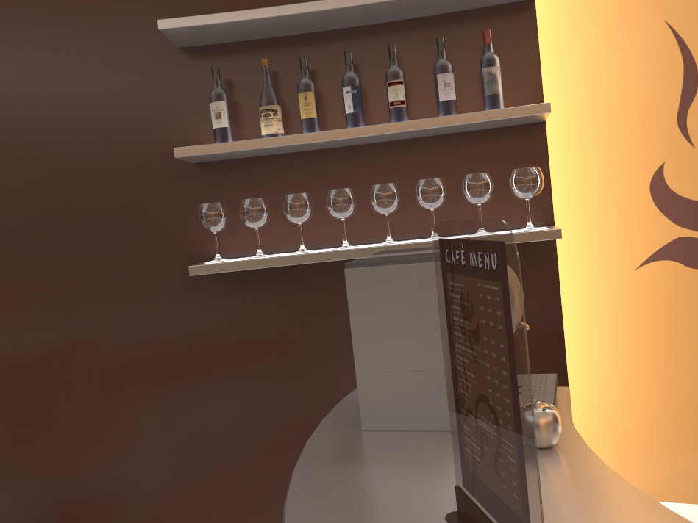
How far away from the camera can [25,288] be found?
2.54 m

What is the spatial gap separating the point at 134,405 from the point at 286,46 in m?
1.53

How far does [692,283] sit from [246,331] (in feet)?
6.62

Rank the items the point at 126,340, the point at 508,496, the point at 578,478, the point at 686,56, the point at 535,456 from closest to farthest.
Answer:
the point at 535,456, the point at 508,496, the point at 578,478, the point at 126,340, the point at 686,56

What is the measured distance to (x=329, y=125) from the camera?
8.28 feet

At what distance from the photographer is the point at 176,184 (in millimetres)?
2560

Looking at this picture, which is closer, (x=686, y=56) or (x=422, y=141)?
(x=422, y=141)

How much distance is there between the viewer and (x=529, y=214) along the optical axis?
2.31 meters

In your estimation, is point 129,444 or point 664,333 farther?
point 664,333

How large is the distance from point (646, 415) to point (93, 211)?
2.64 metres

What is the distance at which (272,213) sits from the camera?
2566 millimetres

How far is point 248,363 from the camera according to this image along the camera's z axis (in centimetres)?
261

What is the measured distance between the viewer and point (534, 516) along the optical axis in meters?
0.68

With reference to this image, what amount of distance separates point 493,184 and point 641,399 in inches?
59.5

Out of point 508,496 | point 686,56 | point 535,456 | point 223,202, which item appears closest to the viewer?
point 535,456

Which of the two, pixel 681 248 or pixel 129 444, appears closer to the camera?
pixel 129 444

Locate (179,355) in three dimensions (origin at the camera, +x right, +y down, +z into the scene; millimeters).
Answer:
(-675, 373, 2607)

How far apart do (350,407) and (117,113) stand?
1.65 meters

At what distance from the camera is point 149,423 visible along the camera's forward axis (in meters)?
2.62

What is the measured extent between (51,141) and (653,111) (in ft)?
8.45

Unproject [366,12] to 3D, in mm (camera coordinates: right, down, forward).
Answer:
(63, -890, 2325)

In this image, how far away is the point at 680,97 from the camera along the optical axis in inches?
114

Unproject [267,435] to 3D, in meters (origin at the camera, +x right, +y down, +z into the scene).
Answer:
(-0.33, 0.70, 2.63)
